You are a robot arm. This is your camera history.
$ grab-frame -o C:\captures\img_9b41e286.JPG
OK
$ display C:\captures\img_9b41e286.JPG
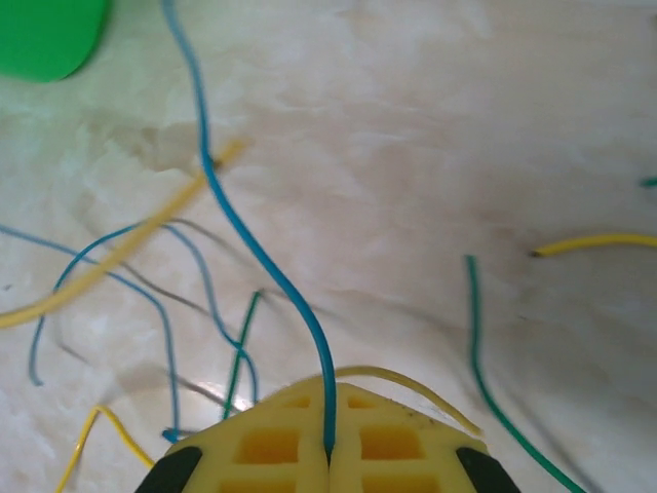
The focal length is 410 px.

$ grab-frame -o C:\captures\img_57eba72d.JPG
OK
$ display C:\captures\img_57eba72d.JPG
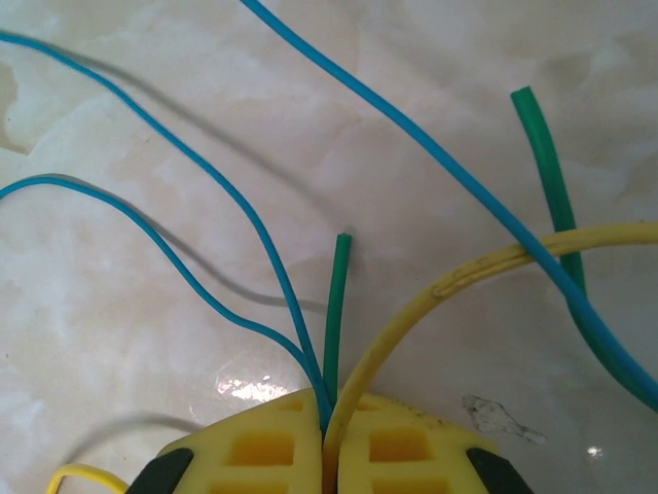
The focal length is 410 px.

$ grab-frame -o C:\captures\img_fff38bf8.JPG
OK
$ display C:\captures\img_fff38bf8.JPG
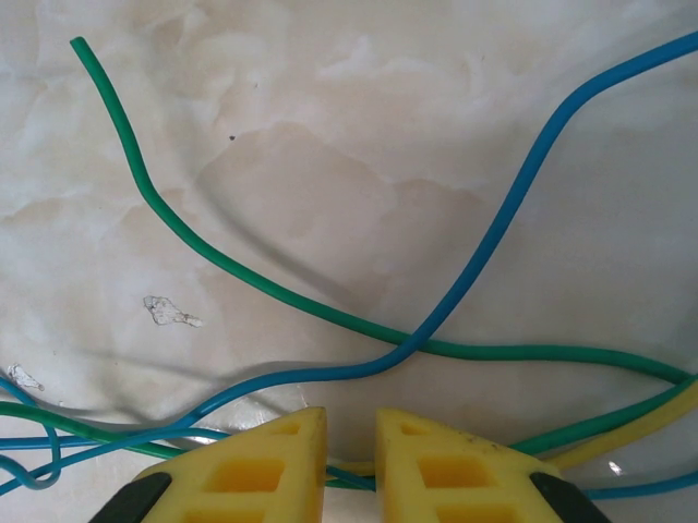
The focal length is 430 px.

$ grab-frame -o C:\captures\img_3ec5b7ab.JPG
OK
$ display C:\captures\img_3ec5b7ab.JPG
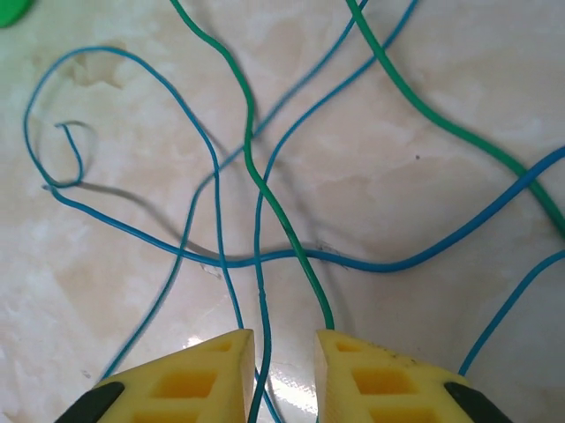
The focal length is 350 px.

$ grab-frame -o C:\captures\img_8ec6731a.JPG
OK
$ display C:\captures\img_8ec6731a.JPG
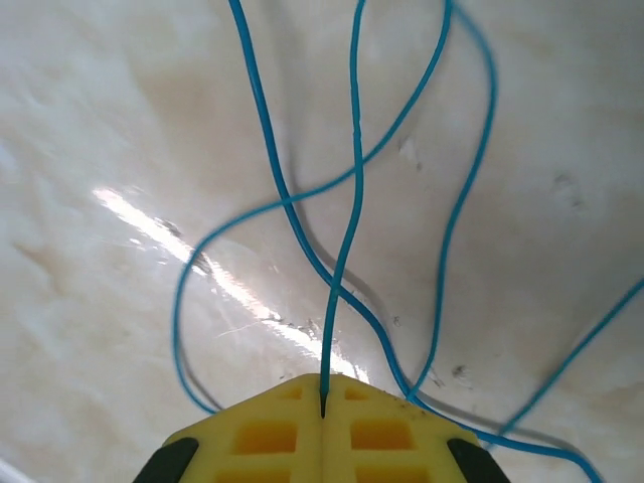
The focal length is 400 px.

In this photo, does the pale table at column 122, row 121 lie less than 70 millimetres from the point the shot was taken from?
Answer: No
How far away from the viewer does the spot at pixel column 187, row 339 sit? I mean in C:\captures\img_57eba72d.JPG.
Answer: Roughly 102 millimetres from the viewpoint.
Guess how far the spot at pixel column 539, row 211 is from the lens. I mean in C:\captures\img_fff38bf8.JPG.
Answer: Somewhere near 85 millimetres.
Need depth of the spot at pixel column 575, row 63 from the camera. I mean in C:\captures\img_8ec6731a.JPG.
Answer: That's 119 millimetres.
